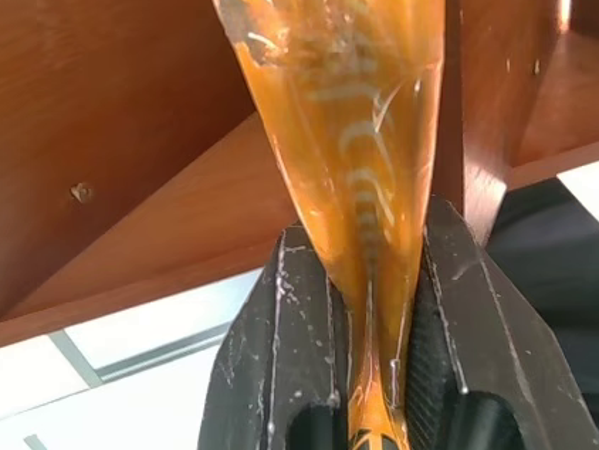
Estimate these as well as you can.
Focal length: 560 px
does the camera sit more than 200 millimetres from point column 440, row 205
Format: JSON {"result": false}
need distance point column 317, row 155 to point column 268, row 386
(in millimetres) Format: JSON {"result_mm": 26}
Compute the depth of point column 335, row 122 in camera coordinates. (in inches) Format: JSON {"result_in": 2.4}
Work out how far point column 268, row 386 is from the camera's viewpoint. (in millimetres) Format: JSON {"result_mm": 63}
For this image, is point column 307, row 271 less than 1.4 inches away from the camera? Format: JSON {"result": false}
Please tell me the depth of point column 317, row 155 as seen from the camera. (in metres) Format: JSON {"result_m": 0.063}
